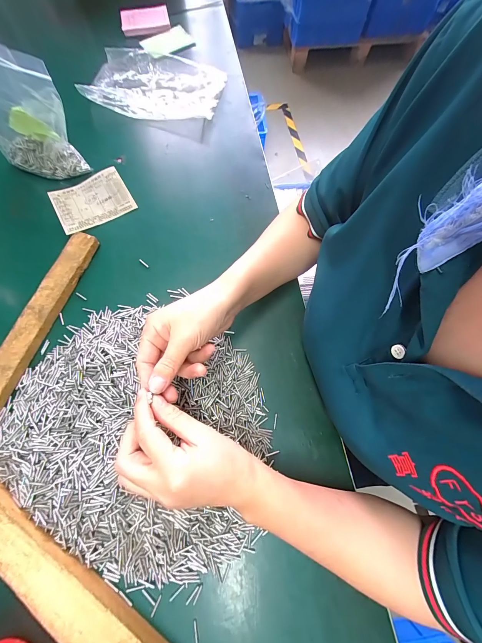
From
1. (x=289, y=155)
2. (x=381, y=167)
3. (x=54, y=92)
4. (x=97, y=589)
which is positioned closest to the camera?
(x=381, y=167)

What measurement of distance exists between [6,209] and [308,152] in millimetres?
1559

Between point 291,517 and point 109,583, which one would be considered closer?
point 291,517

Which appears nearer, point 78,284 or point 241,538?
point 241,538

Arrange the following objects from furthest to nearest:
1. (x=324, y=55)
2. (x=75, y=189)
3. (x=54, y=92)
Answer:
(x=324, y=55)
(x=75, y=189)
(x=54, y=92)

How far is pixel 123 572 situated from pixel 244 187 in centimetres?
50.1

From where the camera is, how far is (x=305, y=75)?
1.77 m

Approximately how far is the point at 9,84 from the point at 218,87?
338mm

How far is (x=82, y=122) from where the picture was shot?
432 millimetres

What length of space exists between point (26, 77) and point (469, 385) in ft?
1.67

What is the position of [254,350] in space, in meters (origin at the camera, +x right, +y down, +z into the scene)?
(0.017, 0.038, 0.348)

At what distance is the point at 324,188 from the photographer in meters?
0.30

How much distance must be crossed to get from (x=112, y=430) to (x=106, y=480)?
0.157 ft

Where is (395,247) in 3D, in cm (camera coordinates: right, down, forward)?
(11.2, -5.3, 19.5)

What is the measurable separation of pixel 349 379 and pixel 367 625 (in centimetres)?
23.5

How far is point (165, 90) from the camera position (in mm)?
493

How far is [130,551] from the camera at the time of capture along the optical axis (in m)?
0.27

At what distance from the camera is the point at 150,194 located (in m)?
0.42

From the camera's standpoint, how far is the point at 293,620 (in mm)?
258

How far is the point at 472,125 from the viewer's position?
15.4cm

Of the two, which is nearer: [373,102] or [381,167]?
[381,167]

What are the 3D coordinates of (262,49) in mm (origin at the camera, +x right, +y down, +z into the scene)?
(136, -1706, 1693)

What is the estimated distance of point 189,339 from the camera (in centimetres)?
24.9
